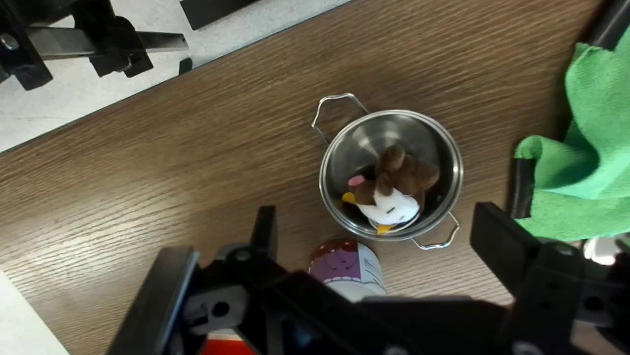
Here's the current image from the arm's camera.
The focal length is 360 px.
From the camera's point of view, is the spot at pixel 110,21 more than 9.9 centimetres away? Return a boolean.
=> True
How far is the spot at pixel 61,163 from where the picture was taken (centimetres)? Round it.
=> 30
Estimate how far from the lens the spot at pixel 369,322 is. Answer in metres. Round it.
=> 0.08
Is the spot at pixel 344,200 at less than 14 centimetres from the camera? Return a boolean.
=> False
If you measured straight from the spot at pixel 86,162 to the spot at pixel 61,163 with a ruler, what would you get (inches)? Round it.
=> 1
